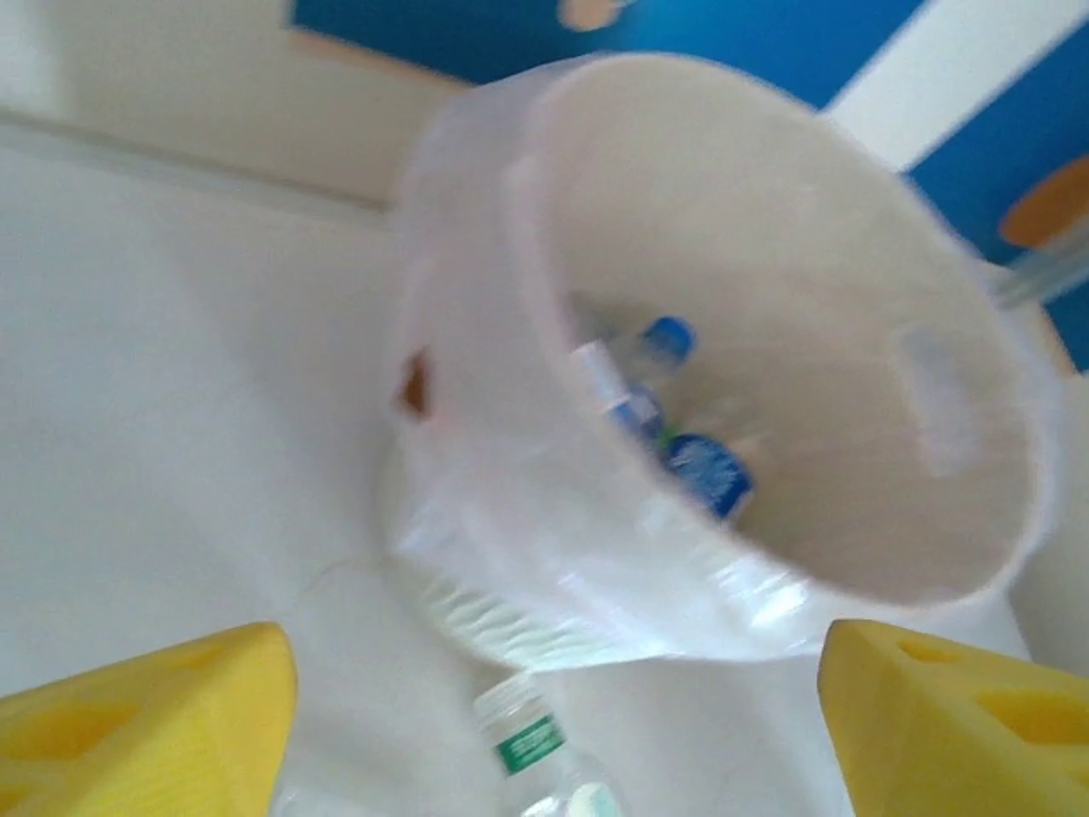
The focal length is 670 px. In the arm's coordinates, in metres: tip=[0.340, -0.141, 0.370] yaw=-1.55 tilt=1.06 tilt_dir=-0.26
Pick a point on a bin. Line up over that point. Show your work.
Bin: at (800, 324)
Where the gripper would land: (273, 772)
Error right in the picture ≈ 0.236 m
Error up in the picture ≈ 0.234 m
Picture right, in the arm's axes = (cos(yaw), sin(yaw)) = (cos(-1.55), sin(-1.55)) = (0.021, -1.000)
Picture up, in the arm's axes = (-sin(yaw), cos(yaw)) = (1.000, 0.021)
Move = error right * picture right + error up * picture up = 0.236 * (0.021, -1.000) + 0.234 * (1.000, 0.021) = (0.239, -0.231) m
Target = tip + move = (0.340, -0.141) + (0.239, -0.231) = (0.579, -0.372) m
Distance to move = sqrt(0.239^2 + (-0.231)^2) = 0.332 m
Lined up before moving (within 0.02 m)? 0.332 >= 0.02, so no
